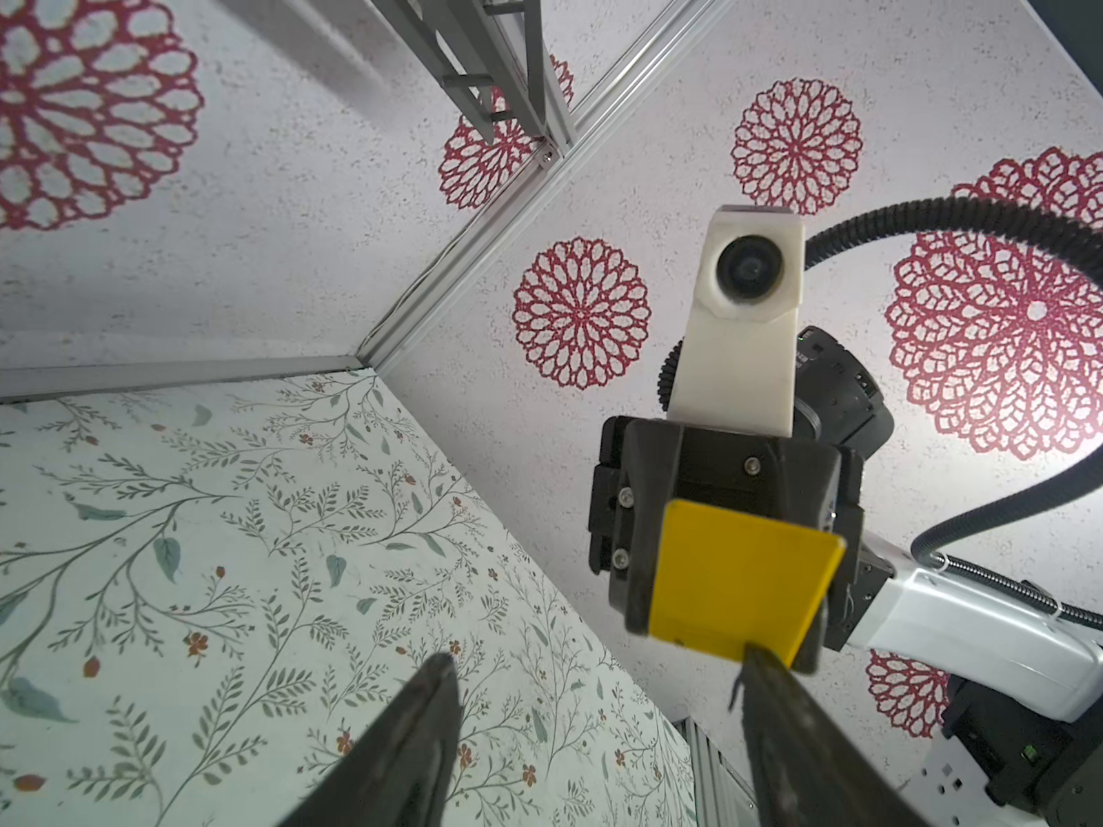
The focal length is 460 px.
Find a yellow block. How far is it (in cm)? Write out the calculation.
Pixel: (748, 570)
Edges: (658, 567), (819, 605)
Span in the image = √((819 − 658)² + (605 − 567)²) = 165 px
Physical span ≈ 2.9 cm
Distance = focal length × physical span / span in the image = 460 × 2.9 / 165 = 8.1 cm
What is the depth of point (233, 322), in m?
0.47
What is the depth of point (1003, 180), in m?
0.61
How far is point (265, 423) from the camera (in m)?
0.45
